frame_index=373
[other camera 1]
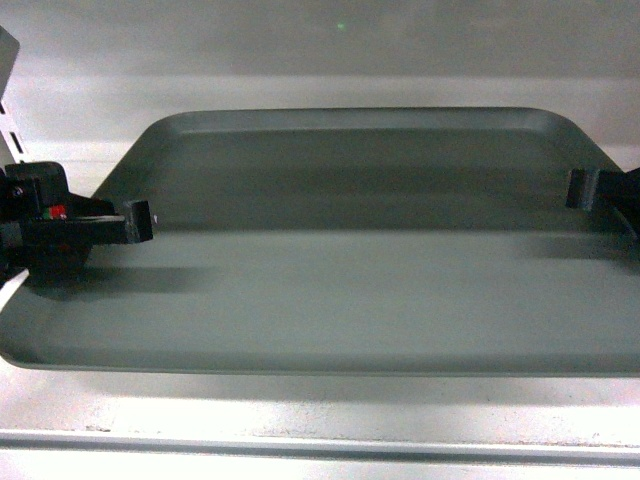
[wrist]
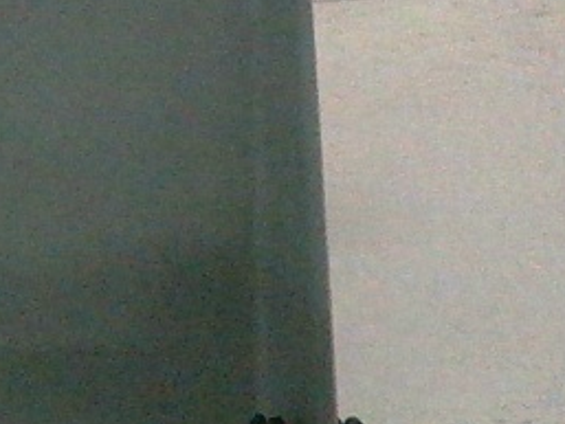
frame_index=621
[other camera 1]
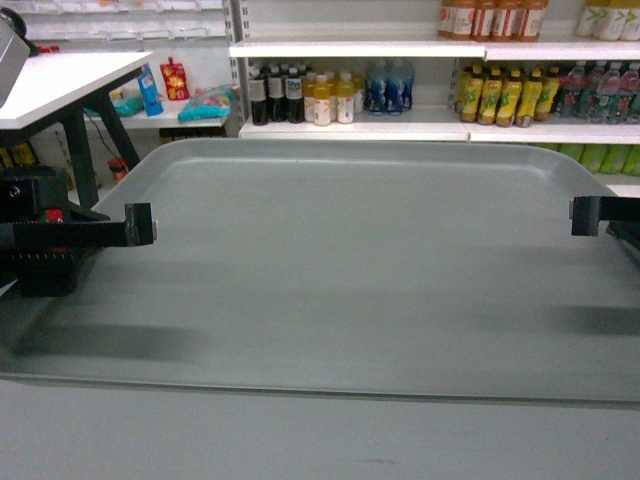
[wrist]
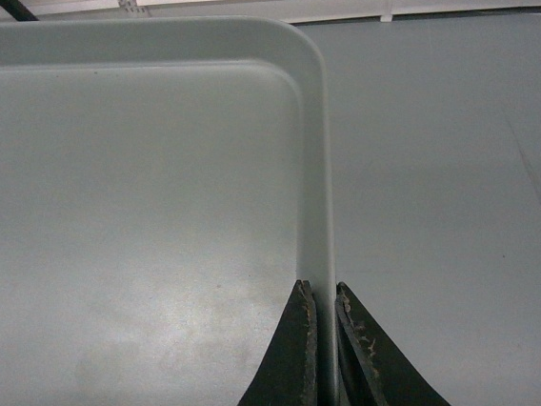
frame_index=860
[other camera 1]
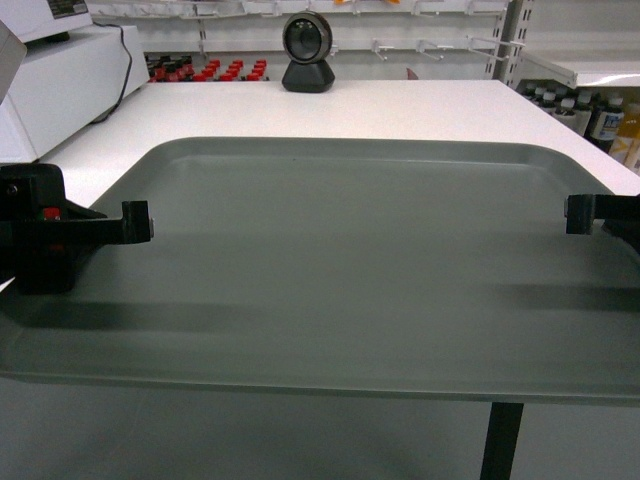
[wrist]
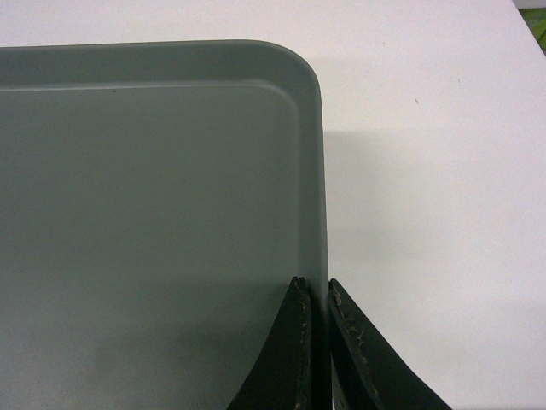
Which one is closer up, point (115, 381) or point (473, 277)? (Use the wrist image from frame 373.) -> Point (115, 381)
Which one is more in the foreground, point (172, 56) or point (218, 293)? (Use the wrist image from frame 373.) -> Point (218, 293)
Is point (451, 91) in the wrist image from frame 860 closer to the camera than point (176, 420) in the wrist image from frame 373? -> No
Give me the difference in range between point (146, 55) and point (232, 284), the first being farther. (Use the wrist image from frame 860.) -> 3.7 cm
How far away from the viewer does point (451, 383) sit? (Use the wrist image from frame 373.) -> 22.6 cm
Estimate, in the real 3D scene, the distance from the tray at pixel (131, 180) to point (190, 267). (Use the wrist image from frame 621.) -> 3.9 cm
